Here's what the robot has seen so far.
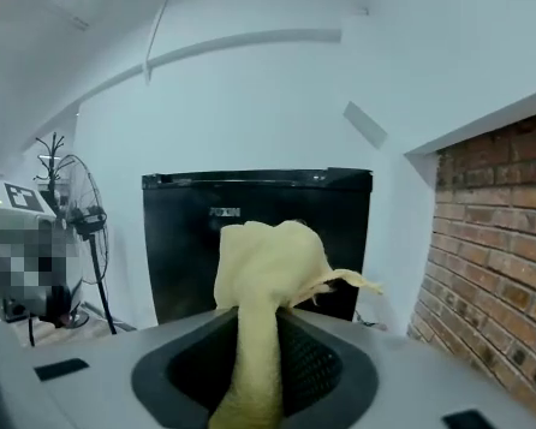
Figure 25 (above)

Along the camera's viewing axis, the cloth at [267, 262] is 109 millimeters out.
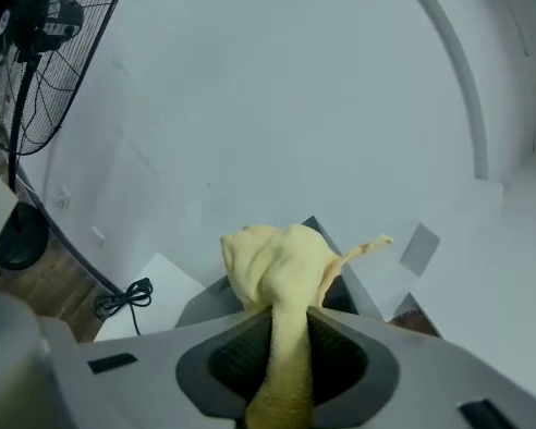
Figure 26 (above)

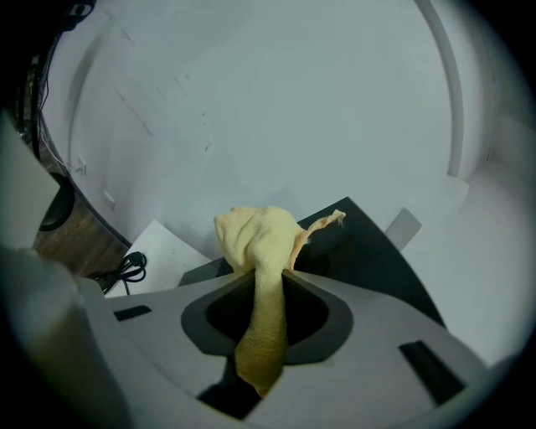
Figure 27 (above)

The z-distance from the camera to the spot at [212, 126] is 290 millimeters.
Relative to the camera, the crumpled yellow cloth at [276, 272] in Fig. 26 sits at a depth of 107 millimeters.
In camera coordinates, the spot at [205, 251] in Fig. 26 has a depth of 628 millimeters.
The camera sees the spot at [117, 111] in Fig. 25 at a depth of 1044 millimeters.
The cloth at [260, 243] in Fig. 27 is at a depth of 111 millimeters.
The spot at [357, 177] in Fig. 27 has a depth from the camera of 383 millimeters.
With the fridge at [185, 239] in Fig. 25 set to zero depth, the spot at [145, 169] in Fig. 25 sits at 713 millimeters.
